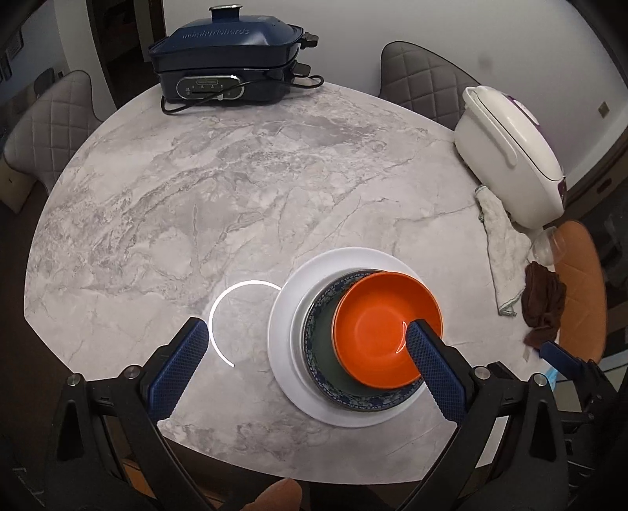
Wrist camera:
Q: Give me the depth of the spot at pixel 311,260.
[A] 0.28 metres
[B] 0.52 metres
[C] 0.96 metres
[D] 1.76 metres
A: A
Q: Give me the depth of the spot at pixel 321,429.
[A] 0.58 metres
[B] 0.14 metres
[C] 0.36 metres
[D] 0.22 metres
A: D
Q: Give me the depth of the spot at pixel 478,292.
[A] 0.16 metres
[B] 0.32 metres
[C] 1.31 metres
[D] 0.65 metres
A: B
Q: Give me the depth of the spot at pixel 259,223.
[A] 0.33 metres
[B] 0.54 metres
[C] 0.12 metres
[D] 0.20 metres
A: A
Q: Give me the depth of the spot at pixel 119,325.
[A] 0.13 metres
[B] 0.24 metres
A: B
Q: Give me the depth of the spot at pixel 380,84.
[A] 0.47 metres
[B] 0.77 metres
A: B
